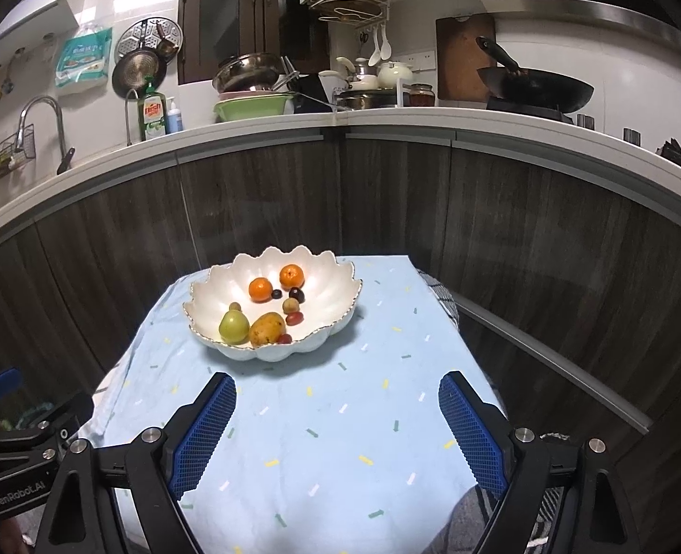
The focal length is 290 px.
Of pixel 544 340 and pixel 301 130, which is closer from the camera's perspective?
pixel 544 340

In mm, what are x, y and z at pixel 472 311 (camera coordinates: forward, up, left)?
(571, -72, -284)

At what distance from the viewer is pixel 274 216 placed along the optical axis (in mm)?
761

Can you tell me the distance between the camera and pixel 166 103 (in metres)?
0.80

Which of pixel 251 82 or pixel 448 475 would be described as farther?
pixel 251 82

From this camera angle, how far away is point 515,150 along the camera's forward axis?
38.2 centimetres

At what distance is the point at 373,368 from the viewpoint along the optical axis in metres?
0.37

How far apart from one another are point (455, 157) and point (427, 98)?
0.64m

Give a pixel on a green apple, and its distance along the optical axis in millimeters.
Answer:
(233,327), 397 millimeters

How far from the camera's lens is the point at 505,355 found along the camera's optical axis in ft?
1.71

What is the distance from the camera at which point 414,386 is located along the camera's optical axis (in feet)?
1.11

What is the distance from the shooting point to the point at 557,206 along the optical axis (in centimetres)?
35.4

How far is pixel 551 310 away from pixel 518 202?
19.6 centimetres

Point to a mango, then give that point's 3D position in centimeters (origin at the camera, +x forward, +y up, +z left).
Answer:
[266,329], at (39.3, -7.4, 10.5)

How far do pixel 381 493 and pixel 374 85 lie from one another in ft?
4.49

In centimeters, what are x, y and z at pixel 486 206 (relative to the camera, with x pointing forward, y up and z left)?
(47.1, 13.1, -26.6)

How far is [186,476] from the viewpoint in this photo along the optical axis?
6.0 centimetres

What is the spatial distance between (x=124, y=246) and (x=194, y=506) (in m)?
0.59

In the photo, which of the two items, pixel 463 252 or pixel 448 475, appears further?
pixel 463 252
